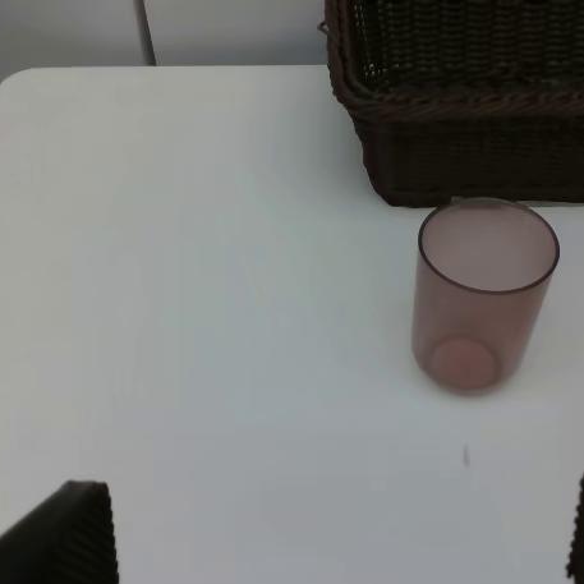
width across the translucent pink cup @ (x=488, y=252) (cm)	6.4
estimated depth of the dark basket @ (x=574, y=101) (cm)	45.3
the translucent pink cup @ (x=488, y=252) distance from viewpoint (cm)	40.7
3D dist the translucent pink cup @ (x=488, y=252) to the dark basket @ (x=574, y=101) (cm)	11.7
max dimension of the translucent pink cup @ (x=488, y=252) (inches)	4.1
